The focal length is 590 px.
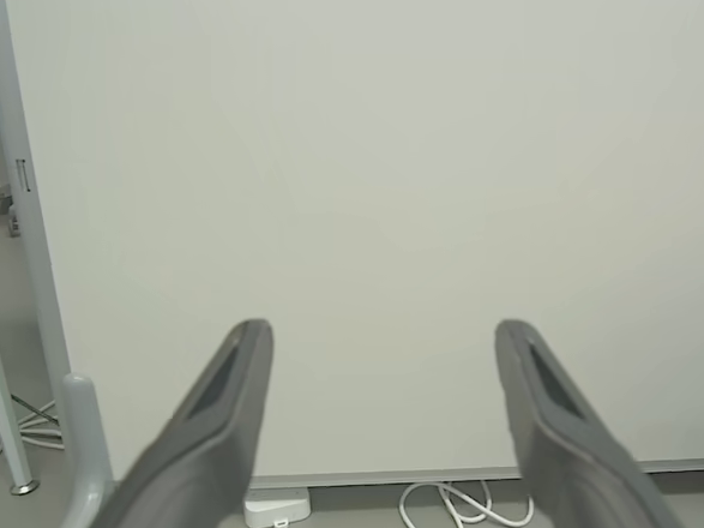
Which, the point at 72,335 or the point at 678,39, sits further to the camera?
the point at 72,335

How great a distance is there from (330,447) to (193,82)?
495mm

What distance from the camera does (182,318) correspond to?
2.474ft

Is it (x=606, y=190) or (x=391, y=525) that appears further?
(x=391, y=525)

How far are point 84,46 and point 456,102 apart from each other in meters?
0.403

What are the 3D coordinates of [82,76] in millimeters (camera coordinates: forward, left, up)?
(665, 288, 202)

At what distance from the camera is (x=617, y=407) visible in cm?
78.4

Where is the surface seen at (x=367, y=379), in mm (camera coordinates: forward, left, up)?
(777, -23, -153)

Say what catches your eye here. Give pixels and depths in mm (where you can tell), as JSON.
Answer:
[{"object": "coiled cable", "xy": [463, 513]}, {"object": "white panel", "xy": [415, 120], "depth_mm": 671}]

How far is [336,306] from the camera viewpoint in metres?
0.744

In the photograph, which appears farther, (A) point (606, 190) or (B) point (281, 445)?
(B) point (281, 445)

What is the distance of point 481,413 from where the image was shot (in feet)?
2.595

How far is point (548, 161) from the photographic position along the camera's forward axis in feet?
2.236

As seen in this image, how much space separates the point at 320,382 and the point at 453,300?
0.677 feet

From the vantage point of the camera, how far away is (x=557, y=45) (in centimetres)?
64.1

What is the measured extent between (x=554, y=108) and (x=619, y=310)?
27.5 centimetres

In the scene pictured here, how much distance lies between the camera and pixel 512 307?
2.423ft

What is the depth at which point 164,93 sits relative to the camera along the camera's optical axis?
668 mm
